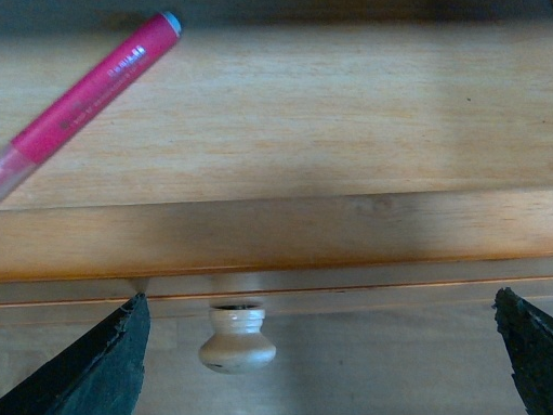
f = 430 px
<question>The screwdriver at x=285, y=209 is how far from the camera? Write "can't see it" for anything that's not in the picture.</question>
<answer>can't see it</answer>
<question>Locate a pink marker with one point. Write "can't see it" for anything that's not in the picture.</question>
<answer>x=76, y=104</answer>
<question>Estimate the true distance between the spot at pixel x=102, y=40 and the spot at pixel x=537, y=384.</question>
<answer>22.7 centimetres</answer>
